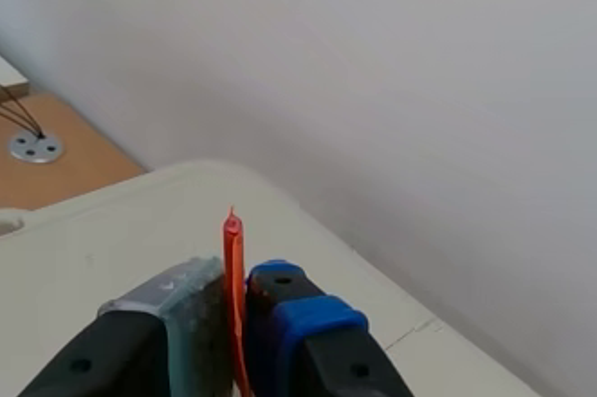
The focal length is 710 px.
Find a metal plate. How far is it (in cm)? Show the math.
Position in the image: (29, 148)
Edge pixels: (8, 143), (61, 153)
Apparent size = √((61 − 8)² + (153 − 143)²) = 54 px
Physical size ≈ 7.4 cm
Depth = focal length × physical size ÷ apparent size = 710 × 7.4 ÷ 54 = 97.3 cm
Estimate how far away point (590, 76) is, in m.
0.58
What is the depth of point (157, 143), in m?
0.98
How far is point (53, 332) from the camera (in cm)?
48.9
